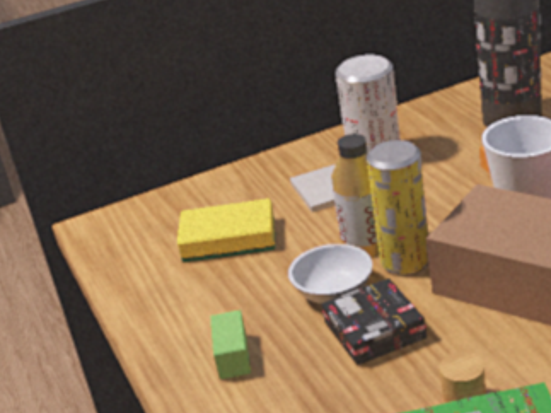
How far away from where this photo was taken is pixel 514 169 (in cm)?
114.4

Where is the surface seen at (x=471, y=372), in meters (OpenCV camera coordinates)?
(0.167, 0.142, 0.929)

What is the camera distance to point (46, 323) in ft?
7.660

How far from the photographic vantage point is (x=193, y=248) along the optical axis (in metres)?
1.204

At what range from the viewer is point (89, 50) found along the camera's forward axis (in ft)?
4.598

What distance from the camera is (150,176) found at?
1.513m

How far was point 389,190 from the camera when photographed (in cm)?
107.3

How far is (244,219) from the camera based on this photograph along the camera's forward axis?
1.219 meters

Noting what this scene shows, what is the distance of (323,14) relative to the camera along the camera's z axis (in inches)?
59.41

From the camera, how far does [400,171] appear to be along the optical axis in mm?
1060
